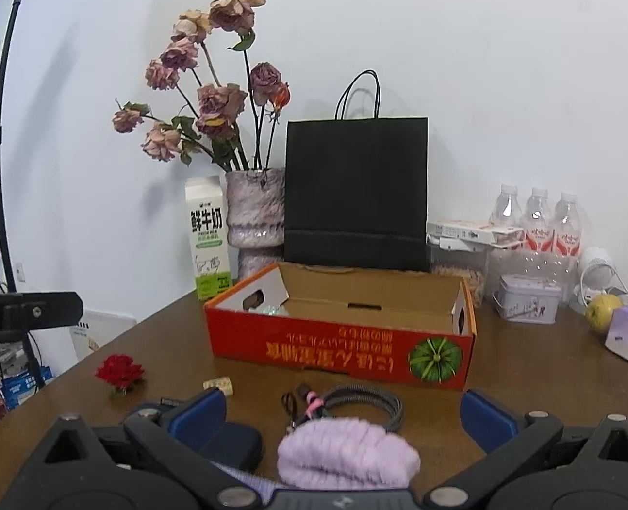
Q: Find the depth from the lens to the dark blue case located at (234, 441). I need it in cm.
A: Roughly 25.8 centimetres.
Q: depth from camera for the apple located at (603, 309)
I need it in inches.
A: Depth: 17.0 inches.
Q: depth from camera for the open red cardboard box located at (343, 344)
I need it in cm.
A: It's 38.2 centimetres away.
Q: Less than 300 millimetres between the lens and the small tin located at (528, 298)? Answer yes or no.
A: no
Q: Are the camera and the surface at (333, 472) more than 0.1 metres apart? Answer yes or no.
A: yes
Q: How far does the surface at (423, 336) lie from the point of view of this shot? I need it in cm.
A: Roughly 35.0 centimetres from the viewpoint.
